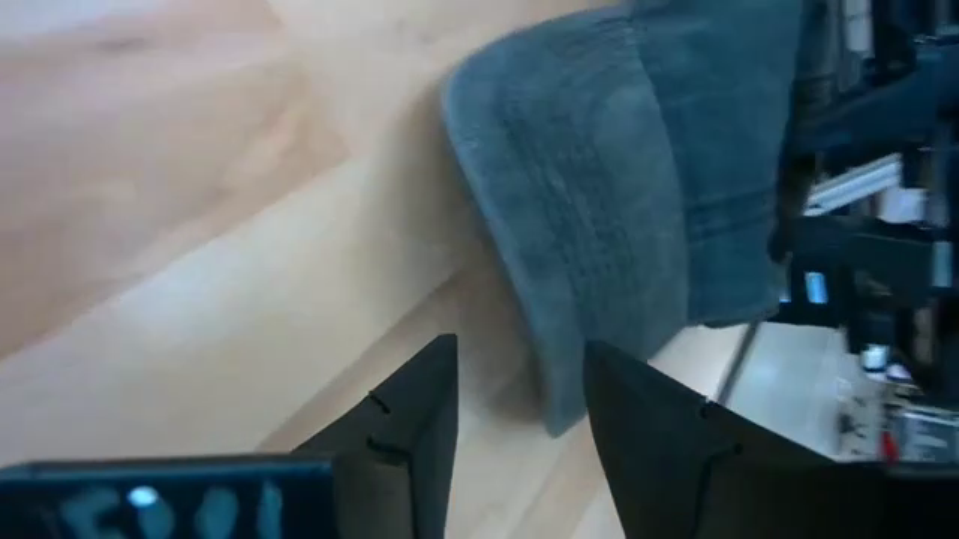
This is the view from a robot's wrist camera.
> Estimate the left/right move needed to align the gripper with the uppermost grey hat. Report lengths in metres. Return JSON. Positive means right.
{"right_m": 0.030}
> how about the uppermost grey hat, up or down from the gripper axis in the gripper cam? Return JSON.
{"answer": "up"}
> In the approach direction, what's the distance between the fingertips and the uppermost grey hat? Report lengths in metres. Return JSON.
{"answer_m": 0.058}
